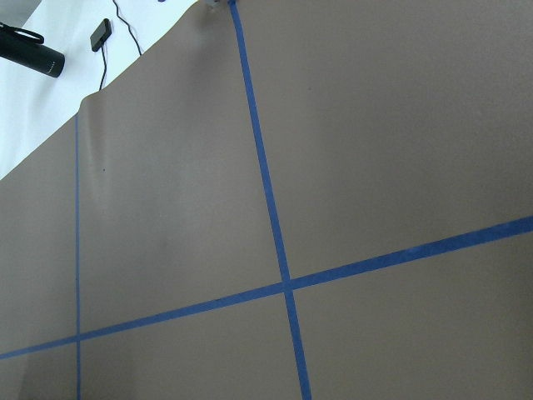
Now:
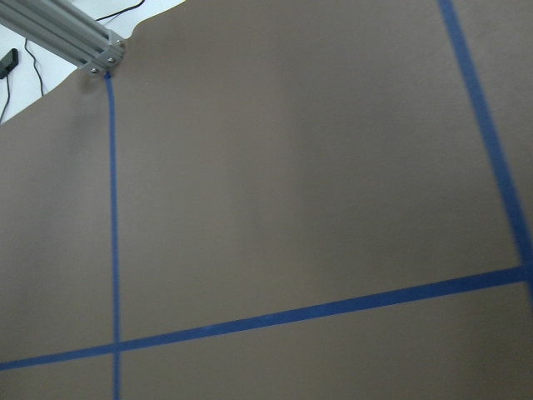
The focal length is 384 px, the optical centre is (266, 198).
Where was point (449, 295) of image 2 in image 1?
out of view
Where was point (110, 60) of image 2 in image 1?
out of view
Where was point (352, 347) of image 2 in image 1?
out of view
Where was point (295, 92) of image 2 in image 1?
out of view
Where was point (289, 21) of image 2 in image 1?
out of view
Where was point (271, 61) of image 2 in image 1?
out of view
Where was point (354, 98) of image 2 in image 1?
out of view
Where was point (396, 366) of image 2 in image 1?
out of view
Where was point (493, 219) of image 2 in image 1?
out of view
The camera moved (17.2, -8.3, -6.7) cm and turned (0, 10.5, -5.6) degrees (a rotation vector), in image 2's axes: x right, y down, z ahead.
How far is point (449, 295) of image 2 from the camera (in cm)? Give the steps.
In image 1: out of view, so can't triangulate
Estimated depth ≈ 27.7 cm
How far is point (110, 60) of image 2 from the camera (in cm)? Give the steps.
In image 1: out of view, so can't triangulate
Estimated depth ≈ 50.0 cm
